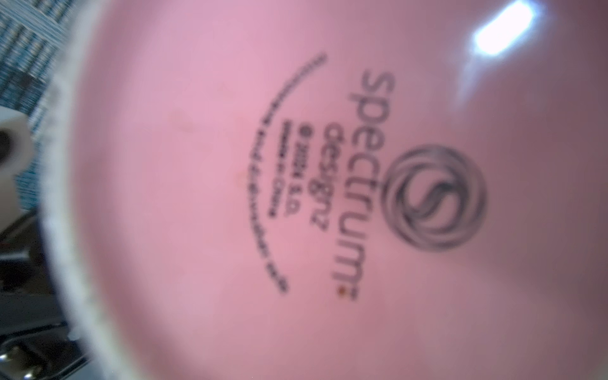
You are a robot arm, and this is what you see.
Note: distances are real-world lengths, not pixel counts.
what is distance between the spot at <264, 353> and the spot at <314, 359>
Answer in a sentence.
=> In the real scene, the spot at <264, 353> and the spot at <314, 359> are separated by 4.6 cm, point to point.
I'm wondering how far the spot at <300, 330> is from the spot at <299, 319>. Answer in a sentence.
=> Measured in 3D, the distance from the spot at <299, 319> to the spot at <300, 330> is 0.4 cm.
How far from the camera would you say the spot at <314, 359> is? Answer in a sentence.
=> The camera is separated from the spot at <314, 359> by 6.1 cm.
Depth of the spot at <264, 353> from the viewer? Answer in a sentence.
=> In this image, the depth of the spot at <264, 353> is roughly 9.5 cm.
How far does the camera sit from the spot at <300, 330>? Answer in a sentence.
=> From the viewpoint of this photo, the spot at <300, 330> is 7.3 cm away.
